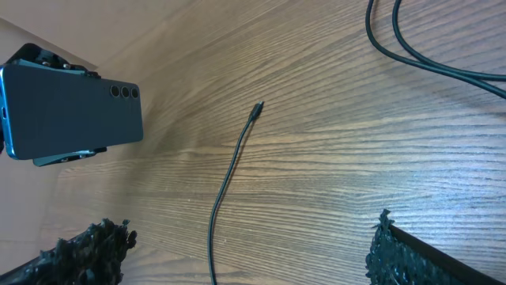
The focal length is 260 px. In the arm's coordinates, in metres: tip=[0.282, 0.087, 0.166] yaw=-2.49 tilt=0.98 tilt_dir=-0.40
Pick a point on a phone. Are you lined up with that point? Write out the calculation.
Phone: pixel (71, 112)
Spot straight below the gripper: (369, 239)
Error right in the image ≈ -0.216 m
Error up in the image ≈ 0.117 m
Image right, in the arm's axes = (cos(yaw), sin(yaw)) = (cos(-2.49), sin(-2.49)) = (-0.795, -0.606)
Image up, in the arm's axes = (-sin(yaw), cos(yaw)) = (0.606, -0.795)
Move = error right × image right + error up × image up = -0.216 × (-0.795, -0.606) + 0.117 × (0.606, -0.795) = (0.243, 0.038) m
Goal = tip + move = (0.282, 0.087) + (0.243, 0.038) = (0.525, 0.125) m
Distance to move = √(0.243² + 0.038²) = 0.246 m
Lined up (within 0.02 m)? 0.246 ≥ 0.02, so no
